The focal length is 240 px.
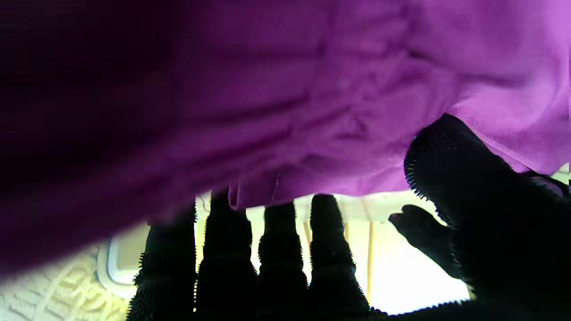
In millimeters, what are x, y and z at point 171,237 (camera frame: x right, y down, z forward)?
(-42, 28, 93)

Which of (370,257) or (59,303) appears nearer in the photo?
(59,303)

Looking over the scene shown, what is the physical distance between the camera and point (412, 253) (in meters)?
0.587

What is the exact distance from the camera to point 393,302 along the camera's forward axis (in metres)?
0.542

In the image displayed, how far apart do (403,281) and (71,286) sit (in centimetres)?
64.1

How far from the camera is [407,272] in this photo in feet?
1.870

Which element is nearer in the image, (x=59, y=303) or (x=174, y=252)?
(x=174, y=252)

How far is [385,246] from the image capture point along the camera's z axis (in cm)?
57.2

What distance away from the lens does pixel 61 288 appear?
36.5 centimetres

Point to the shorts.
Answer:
(312, 89)

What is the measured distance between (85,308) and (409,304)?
623mm

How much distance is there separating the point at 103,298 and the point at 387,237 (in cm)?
57.0

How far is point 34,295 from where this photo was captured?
13.65 inches

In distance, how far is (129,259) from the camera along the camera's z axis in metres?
0.415

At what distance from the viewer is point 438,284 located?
0.584 metres

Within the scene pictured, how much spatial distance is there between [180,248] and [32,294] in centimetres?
44.4

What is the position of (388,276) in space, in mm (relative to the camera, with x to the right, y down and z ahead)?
(244, 258, 555)

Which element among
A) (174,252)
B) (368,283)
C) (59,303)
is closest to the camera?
(174,252)
